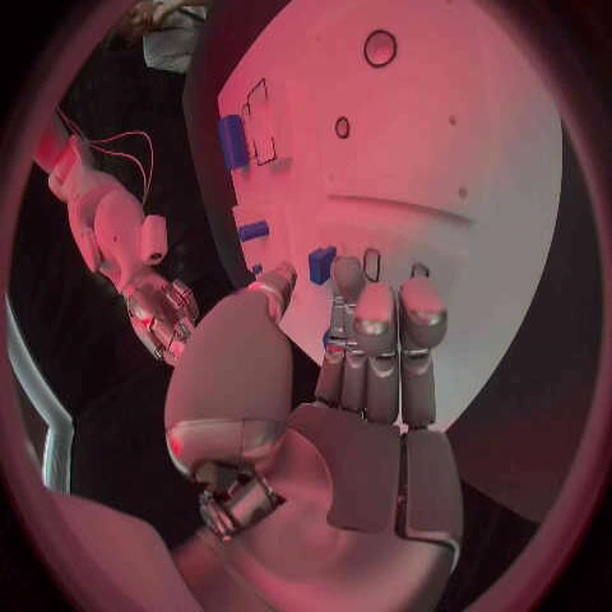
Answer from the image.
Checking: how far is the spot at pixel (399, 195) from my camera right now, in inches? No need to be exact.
about 4 inches

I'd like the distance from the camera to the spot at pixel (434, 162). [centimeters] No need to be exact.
about 7 centimeters

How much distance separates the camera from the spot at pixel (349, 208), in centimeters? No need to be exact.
about 13 centimeters

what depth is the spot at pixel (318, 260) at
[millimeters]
about 140 millimeters

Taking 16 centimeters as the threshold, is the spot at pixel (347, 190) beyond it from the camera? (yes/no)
no

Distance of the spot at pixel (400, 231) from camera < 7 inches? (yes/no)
yes

